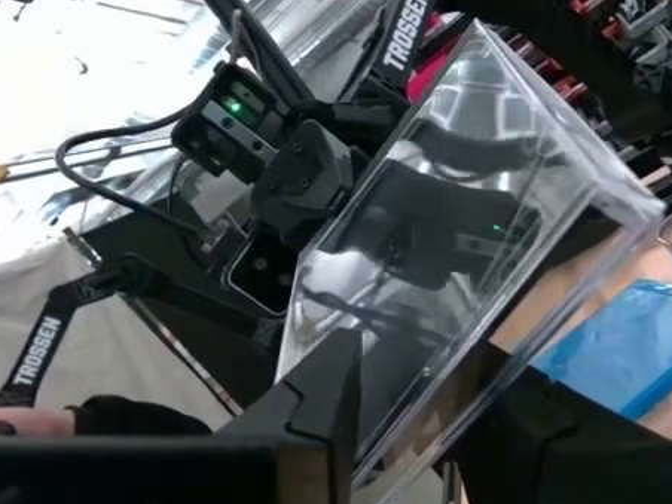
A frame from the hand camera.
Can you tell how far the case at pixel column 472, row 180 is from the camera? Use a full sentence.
The case at pixel column 472, row 180 sits 5 inches from the camera.
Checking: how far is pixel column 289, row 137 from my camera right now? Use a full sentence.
Pixel column 289, row 137 lies at roughly 11 inches from the camera.
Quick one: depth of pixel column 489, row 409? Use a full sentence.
The camera's distance to pixel column 489, row 409 comes out to 3 inches.
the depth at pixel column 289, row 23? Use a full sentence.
The estimated depth of pixel column 289, row 23 from the camera is 175 inches.
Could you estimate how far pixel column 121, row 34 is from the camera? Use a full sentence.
From where the picture was taken, pixel column 121, row 34 is about 135 inches away.
